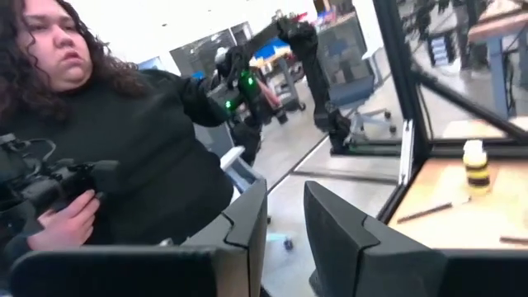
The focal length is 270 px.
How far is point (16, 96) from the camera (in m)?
0.44
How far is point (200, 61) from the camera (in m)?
4.55
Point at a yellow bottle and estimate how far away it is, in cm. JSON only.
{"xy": [475, 156], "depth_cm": 48.6}
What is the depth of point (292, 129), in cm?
392.5
